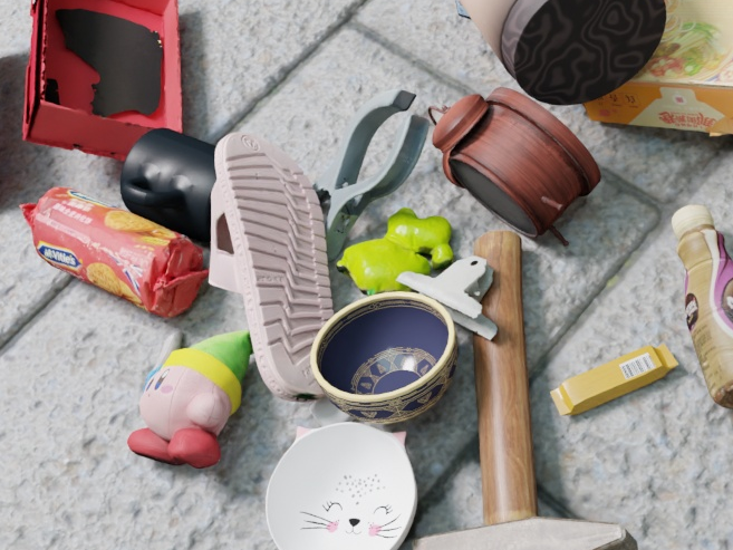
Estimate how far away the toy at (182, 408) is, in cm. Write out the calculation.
Endpoints: (237, 330), (195, 468)
Physical size: about 11.8 cm
Size in pixels = sqrt((237 - 195)^2 + (468 - 330)^2) = 144 px
Focal length: about 1020 px
Distance from the camera = focal length * physical size / size in pixels = 1020 * 11.8 / 144 = 83.6 cm
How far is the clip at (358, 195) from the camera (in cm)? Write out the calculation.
Endpoints: (425, 118), (328, 258)
Physical size: about 14.5 cm
Size in pixels = sqrt((425 - 328)^2 + (258 - 118)^2) = 170 px
Distance from the camera = focal length * physical size / size in pixels = 1020 * 14.5 / 170 = 87.0 cm
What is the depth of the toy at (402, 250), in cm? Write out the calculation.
Endpoints: (357, 286), (447, 220)
Physical size: about 9.6 cm
Size in pixels = sqrt((447 - 357)^2 + (286 - 220)^2) = 112 px
Distance from the camera = focal length * physical size / size in pixels = 1020 * 9.6 / 112 = 87.4 cm
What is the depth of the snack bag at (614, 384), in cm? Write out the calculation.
Endpoints: (555, 406), (674, 356)
Physical size: about 10.1 cm
Size in pixels = sqrt((674 - 555)^2 + (406 - 356)^2) = 129 px
Distance from the camera = focal length * physical size / size in pixels = 1020 * 10.1 / 129 = 79.9 cm
